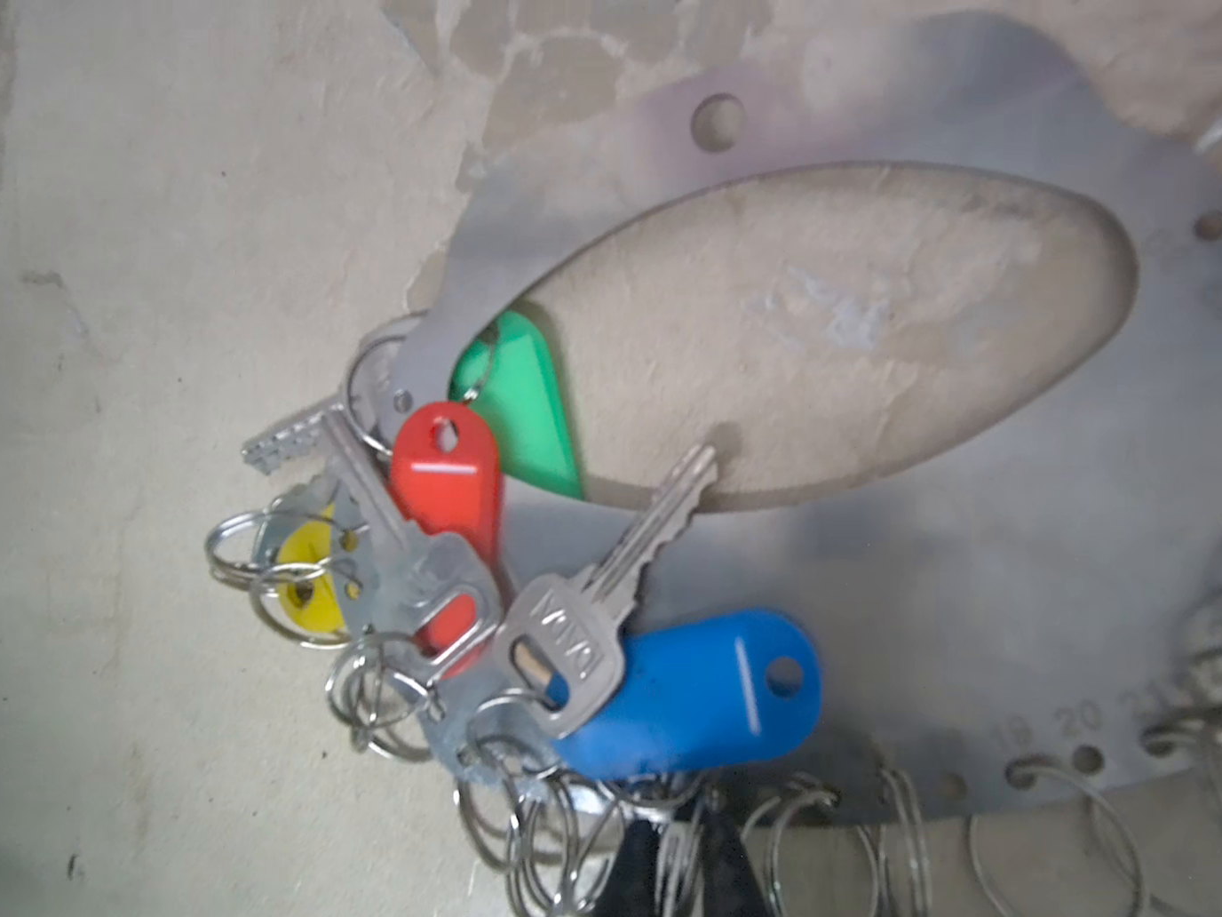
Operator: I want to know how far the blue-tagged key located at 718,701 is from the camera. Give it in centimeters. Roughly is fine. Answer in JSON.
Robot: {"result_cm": 9}
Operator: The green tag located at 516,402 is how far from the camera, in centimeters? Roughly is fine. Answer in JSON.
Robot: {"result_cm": 11}
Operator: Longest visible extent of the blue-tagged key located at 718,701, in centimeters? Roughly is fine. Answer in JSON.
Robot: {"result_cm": 4}
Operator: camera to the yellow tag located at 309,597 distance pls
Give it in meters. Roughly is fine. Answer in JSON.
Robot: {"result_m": 0.13}
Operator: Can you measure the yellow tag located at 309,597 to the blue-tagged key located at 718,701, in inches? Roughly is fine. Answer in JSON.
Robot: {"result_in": 4}
